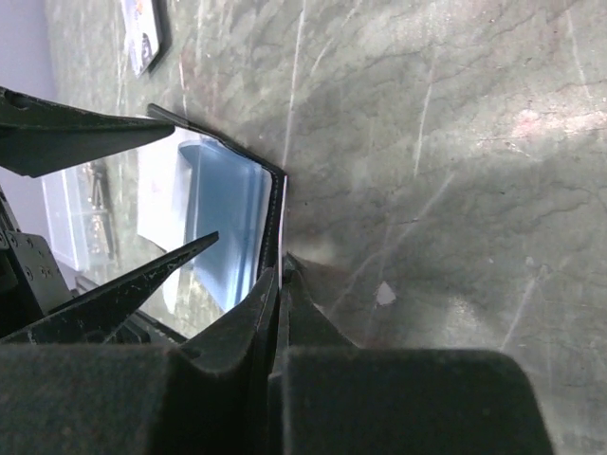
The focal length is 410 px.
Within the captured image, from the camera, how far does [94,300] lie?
154 mm

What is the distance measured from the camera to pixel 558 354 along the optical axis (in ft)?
0.39

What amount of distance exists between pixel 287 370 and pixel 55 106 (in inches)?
7.14

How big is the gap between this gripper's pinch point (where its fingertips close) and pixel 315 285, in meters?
0.05

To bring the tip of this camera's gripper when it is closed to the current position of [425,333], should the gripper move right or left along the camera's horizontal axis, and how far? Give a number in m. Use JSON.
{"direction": "right", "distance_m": 0.053}

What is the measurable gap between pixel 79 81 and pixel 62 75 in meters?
0.12

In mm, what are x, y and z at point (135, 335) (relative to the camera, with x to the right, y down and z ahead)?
(-181, 115, 438)

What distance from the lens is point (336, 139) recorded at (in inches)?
6.96

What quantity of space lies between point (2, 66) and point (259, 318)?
2.563 ft

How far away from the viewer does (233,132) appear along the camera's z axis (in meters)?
0.24

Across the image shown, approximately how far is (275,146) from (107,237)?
1.205 ft

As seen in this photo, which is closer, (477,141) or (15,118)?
(477,141)

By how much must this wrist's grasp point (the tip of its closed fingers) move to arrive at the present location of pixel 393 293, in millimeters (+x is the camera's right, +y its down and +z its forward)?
(43, 8, 14)

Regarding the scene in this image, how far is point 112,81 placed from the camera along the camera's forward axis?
419 millimetres

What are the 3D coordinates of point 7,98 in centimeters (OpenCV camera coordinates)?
(-11.2, -4.9, 15.3)

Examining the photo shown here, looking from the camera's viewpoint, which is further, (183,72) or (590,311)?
(183,72)

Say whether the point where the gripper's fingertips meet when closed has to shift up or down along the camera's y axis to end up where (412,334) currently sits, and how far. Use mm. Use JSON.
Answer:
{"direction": "down", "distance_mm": 23}

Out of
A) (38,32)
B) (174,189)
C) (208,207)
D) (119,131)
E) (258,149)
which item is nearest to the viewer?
(119,131)

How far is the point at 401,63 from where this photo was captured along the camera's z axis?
0.15 m

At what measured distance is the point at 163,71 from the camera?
12.23 inches

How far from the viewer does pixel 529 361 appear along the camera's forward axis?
12.5 cm

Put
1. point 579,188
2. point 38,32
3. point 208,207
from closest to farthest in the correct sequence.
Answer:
1. point 579,188
2. point 208,207
3. point 38,32

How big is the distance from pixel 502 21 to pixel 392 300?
0.336ft

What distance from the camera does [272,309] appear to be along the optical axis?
0.10m

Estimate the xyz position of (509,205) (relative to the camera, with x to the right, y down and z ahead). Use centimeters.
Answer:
(6.2, -0.7, 12.3)

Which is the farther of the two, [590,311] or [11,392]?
[590,311]

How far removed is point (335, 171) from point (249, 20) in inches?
3.97
